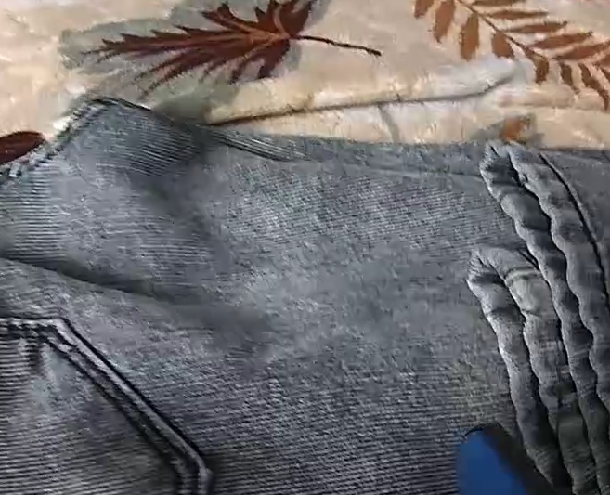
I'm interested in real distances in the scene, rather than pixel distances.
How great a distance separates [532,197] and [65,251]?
0.478 ft

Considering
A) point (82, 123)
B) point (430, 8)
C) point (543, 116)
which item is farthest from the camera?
point (430, 8)

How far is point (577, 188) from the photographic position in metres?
0.171

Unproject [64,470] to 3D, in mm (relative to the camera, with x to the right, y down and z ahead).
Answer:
(-56, 54, 120)

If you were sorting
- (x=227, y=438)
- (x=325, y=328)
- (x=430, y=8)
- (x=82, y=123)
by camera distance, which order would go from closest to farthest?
1. (x=227, y=438)
2. (x=325, y=328)
3. (x=82, y=123)
4. (x=430, y=8)

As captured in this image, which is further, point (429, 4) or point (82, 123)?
point (429, 4)

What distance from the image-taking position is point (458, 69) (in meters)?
0.243

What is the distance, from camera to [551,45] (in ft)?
0.940

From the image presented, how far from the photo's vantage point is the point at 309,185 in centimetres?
18.2

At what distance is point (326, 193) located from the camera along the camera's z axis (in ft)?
0.595

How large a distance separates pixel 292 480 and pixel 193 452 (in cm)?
2.4

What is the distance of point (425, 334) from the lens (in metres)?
0.150

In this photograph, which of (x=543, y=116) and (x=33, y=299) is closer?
(x=33, y=299)

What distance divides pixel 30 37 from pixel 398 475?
28.1 centimetres

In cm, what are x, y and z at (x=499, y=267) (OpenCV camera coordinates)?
(5.7, 0.5, 15.9)

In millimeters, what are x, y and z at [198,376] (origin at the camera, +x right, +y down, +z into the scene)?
(-26, 31, 134)

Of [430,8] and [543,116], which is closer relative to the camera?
[543,116]

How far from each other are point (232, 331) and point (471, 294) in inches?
2.76

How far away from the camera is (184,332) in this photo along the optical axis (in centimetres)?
14.1

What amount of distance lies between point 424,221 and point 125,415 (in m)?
0.107

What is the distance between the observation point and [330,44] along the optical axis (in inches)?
10.52

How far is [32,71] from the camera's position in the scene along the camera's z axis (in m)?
0.249

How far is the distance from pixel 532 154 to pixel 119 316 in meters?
0.136
